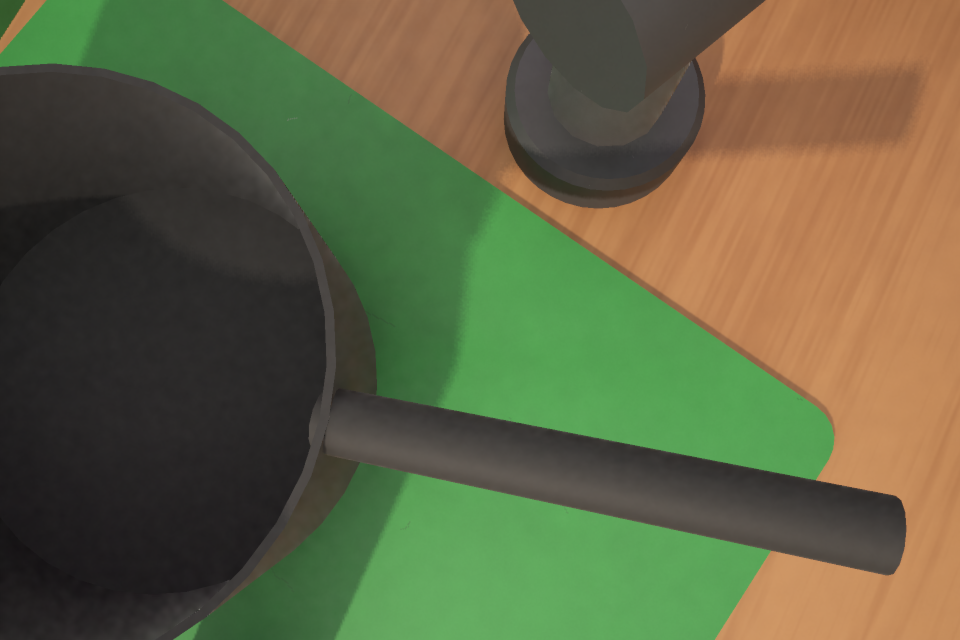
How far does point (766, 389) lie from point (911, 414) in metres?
0.069

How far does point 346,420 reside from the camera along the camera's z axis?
0.231 meters

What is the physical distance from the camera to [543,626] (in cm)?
33.2

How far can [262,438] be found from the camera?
34.1 centimetres

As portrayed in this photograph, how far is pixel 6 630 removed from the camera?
10.44 inches

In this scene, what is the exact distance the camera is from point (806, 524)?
0.662ft

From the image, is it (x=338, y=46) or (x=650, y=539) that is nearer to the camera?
(x=650, y=539)

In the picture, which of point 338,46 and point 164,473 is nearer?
point 164,473

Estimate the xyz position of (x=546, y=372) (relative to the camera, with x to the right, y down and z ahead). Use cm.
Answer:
(3.1, 2.5, 34.9)

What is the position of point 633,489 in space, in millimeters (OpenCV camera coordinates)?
(44, 48, 212)

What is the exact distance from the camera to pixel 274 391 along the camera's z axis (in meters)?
0.344

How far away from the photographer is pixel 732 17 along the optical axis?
22.8 cm

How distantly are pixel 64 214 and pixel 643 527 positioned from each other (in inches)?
12.08

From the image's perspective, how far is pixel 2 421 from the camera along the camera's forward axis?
0.342 metres

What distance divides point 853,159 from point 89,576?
0.409m

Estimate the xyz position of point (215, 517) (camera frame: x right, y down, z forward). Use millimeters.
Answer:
(-119, 89, 336)

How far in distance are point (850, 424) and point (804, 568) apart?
7.0 cm

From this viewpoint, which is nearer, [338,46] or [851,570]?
[851,570]

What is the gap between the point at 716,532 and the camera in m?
0.210

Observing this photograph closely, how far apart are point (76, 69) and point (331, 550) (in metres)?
0.219

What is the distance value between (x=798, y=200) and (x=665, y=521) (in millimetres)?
217
